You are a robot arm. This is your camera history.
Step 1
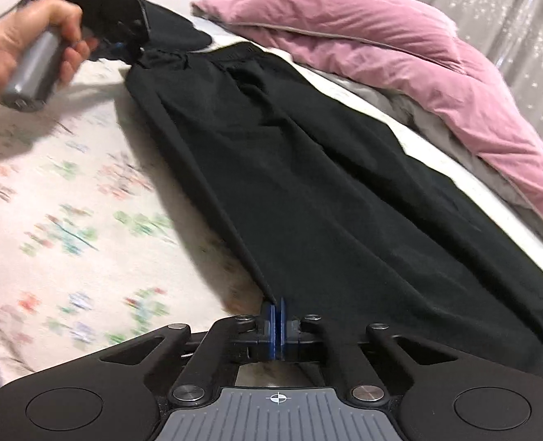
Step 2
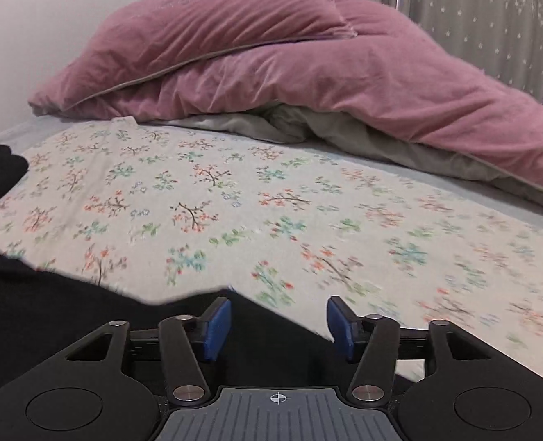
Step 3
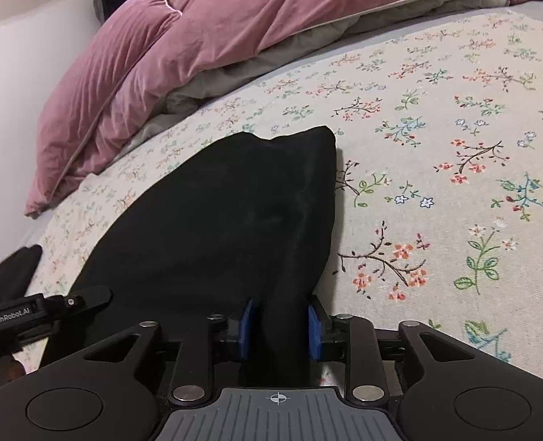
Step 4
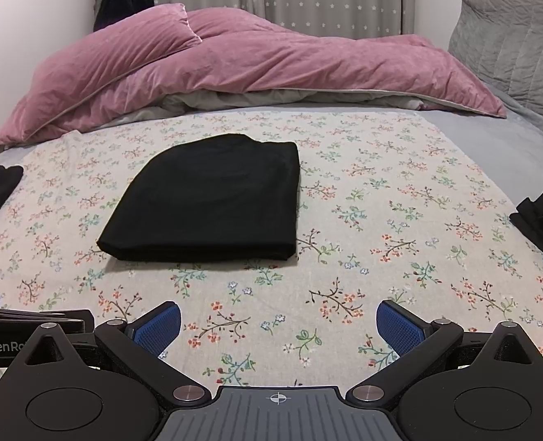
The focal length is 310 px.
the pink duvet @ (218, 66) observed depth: 29.9 in
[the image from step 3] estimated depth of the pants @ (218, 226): 7.4 in
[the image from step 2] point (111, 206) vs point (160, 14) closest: point (111, 206)
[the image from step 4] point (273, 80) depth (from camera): 30.5 in
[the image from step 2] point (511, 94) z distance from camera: 17.0 in
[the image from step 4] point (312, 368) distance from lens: 8.5 in
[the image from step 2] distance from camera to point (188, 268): 9.8 in
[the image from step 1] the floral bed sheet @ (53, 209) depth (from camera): 6.6 in
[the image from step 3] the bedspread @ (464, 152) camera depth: 7.2 in
